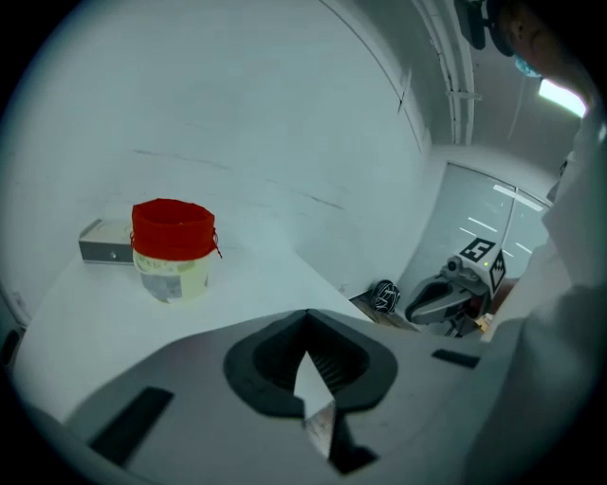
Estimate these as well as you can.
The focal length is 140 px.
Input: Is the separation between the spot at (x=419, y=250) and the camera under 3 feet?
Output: no
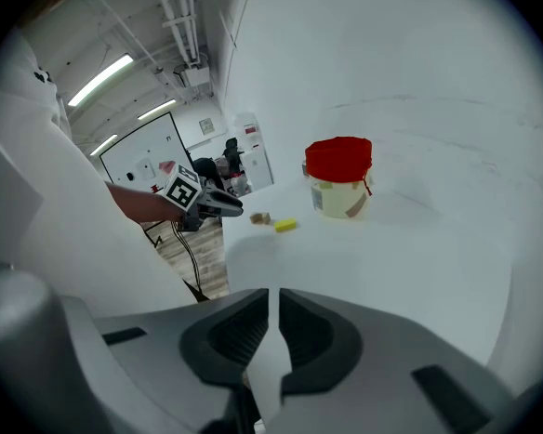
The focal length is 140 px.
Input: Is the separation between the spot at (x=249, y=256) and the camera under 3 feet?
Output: yes
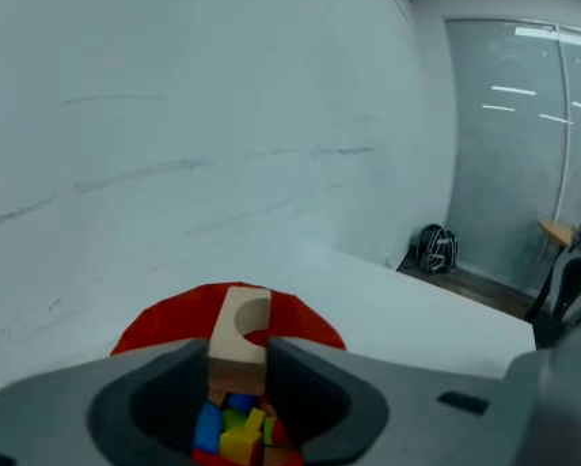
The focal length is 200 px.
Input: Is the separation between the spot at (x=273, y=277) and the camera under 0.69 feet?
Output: no
